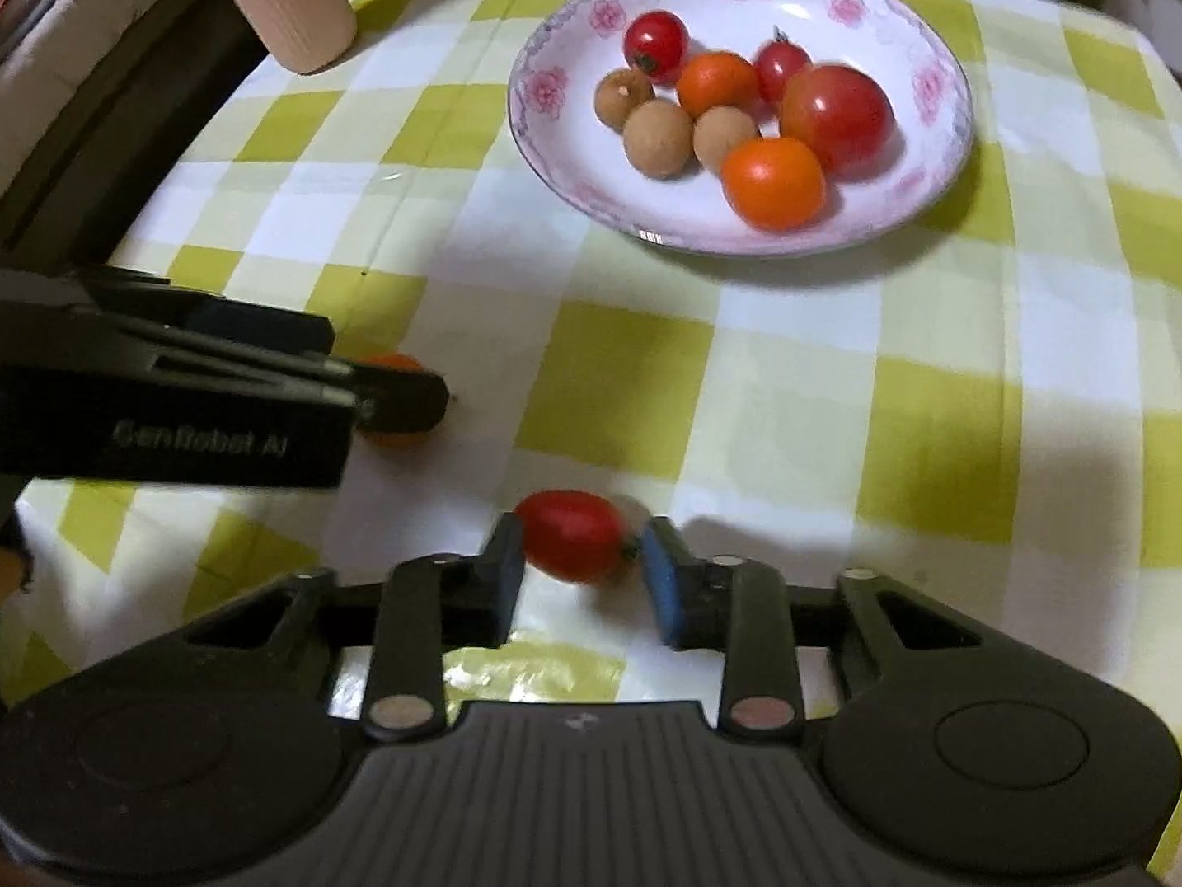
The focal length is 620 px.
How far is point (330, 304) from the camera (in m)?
0.241
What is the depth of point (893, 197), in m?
0.183
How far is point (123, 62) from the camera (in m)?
0.271
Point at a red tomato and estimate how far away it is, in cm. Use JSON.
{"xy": [572, 535], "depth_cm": 13.8}
